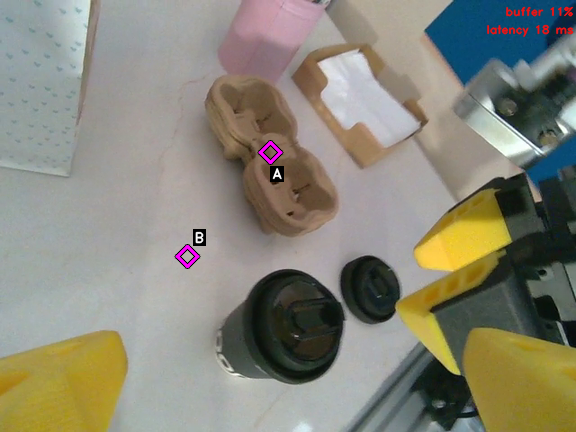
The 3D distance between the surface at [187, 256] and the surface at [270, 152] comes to 0.150 metres.
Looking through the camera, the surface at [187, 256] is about 0.375 metres away.
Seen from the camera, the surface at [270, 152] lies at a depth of 0.414 metres.
